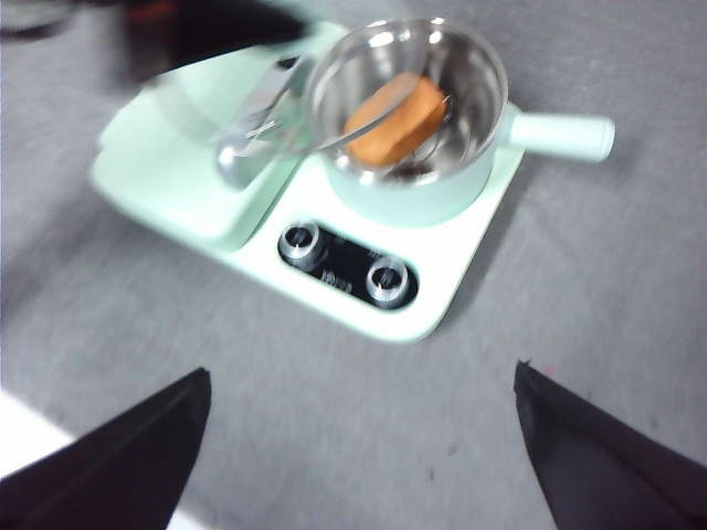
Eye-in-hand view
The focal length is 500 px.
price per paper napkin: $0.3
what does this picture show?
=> it's a top-down view of a small mint green cooker with a pot holding an orange piece, on a grey surface.
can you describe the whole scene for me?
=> a mint green cooker with two silver knobs sits on a dark grey surface, with a matching pot on one side and a shallow mint tray on the other. there's an orange chunk inside the pot and a shiny utensil held over it by something dark and blurry. two dark gripper fingers poke in from the bottom corners.
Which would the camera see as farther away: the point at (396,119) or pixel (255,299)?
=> pixel (255,299)
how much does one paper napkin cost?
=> one paper napkin costs $0.3.
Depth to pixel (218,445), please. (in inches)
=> roughly 18 in
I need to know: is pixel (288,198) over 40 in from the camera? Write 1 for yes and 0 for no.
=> 0
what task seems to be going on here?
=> it looks like a shiny utensil is being used at the pot with the orange chunk in it.
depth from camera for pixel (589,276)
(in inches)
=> roughly 18 in
